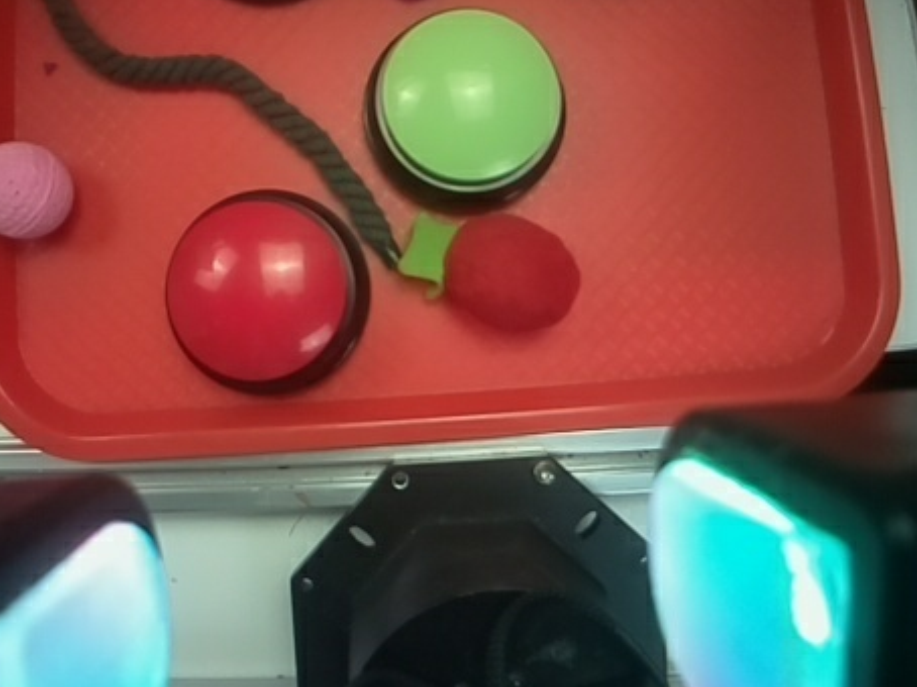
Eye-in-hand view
**Question:** Report the depth value at the small pink knitted ball.
A. 256 millimeters
B. 365 millimeters
C. 521 millimeters
**Answer:** A

**Question:** How far does the small pink knitted ball at (21, 192) sit from the orange tray at (716, 186)?
A. 160 millimeters
B. 88 millimeters
C. 48 millimeters
D. 293 millimeters
**Answer:** D

**Question:** Any idea how wide the red button is?
A. 158 millimeters
B. 79 millimeters
C. 629 millimeters
D. 315 millimeters
**Answer:** B

**Question:** distance camera the orange tray
A. 142 millimeters
B. 297 millimeters
**Answer:** B

